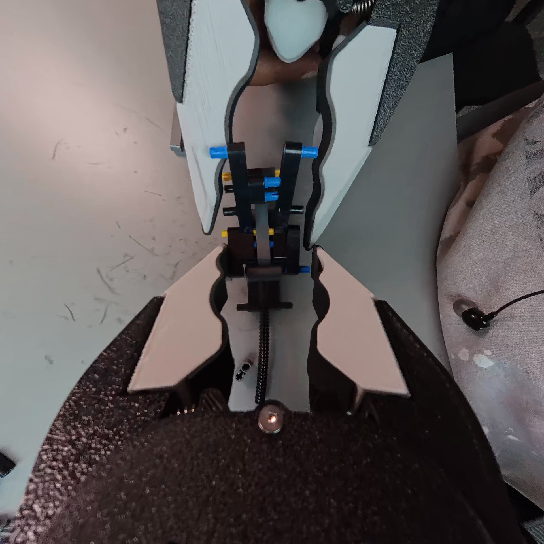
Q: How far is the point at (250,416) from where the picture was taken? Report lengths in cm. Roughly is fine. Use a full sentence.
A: The distance between the lens and the point at (250,416) is 5 centimeters.
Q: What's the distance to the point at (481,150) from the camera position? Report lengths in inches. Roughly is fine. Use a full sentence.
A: In this image, the depth of the point at (481,150) is roughly 7 inches.
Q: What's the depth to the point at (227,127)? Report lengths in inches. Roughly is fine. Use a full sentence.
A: The camera sees the point at (227,127) at a depth of 4 inches.
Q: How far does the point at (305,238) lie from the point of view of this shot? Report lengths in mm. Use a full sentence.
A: Relative to the camera, the point at (305,238) sits at a depth of 142 millimeters.
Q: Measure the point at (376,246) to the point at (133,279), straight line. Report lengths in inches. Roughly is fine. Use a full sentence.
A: Taking depth into account, the point at (376,246) and the point at (133,279) are 7 inches apart.
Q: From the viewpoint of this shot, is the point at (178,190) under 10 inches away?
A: yes
